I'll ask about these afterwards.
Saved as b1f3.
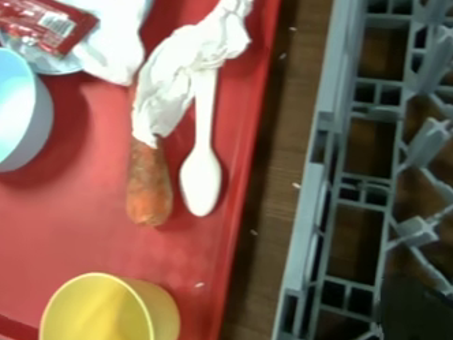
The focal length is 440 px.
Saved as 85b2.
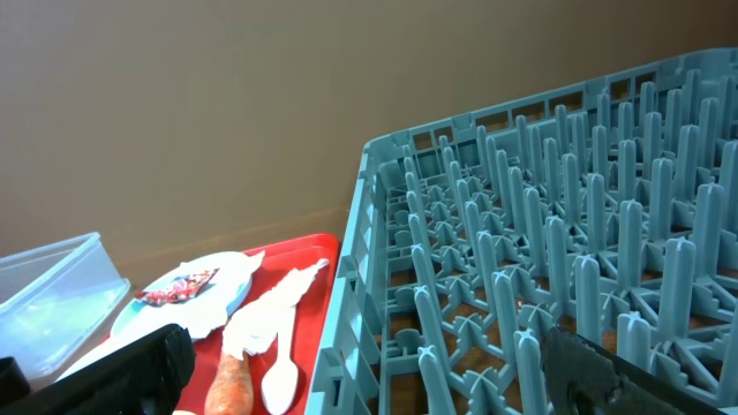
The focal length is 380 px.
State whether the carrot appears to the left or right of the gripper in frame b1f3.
left
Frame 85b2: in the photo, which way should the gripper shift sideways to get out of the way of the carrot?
right
